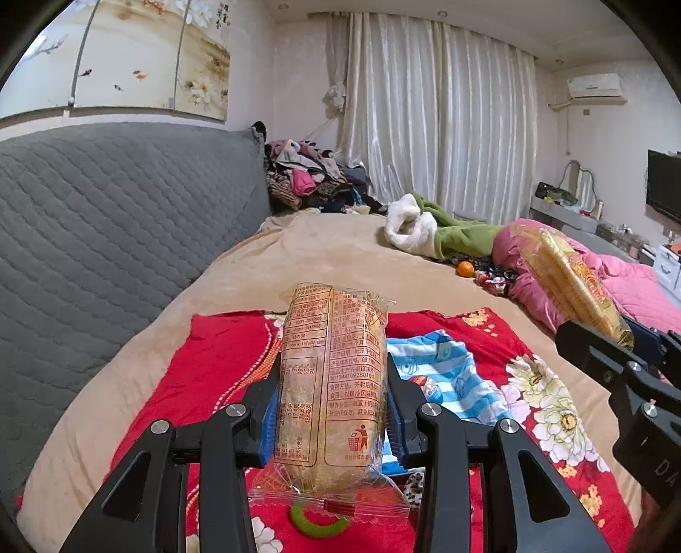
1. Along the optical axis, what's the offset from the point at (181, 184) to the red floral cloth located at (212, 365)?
-1.0 ft
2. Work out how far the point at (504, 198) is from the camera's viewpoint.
7.8 ft
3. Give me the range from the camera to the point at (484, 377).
1.5 ft
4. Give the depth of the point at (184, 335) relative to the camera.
1.8 ft
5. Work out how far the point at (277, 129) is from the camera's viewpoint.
7.4 ft
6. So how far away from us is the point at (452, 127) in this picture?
6.8 ft
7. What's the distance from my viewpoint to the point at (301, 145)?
6.2 ft
